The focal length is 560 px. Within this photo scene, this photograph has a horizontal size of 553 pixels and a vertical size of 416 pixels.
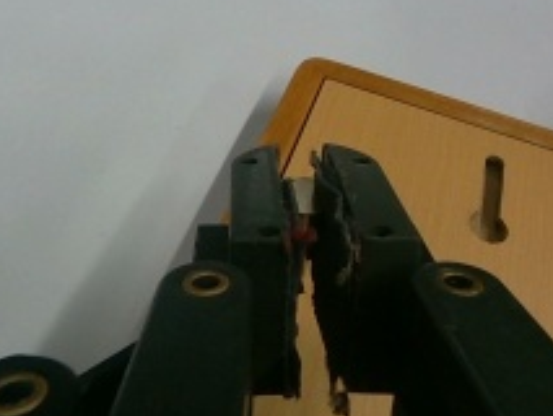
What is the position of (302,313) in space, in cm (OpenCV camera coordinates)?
(0.5, 2.0, 10.9)

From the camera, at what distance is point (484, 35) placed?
9.51 inches

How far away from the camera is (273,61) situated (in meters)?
0.197

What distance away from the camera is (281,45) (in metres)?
0.203

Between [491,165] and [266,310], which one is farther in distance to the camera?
[491,165]

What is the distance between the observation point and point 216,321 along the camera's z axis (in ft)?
0.210

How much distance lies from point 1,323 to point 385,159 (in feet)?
0.340

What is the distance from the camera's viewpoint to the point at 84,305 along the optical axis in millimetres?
134

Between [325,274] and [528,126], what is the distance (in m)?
0.114

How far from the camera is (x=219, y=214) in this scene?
158 millimetres

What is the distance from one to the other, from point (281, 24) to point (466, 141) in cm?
8.6

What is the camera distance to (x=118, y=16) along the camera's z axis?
189 mm

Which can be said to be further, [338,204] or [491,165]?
[491,165]

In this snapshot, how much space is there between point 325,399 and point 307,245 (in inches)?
1.14

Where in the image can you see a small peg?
(299, 198)

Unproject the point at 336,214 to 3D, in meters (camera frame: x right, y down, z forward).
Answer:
(0.009, 0.001, 0.084)

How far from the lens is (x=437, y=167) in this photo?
0.157 m
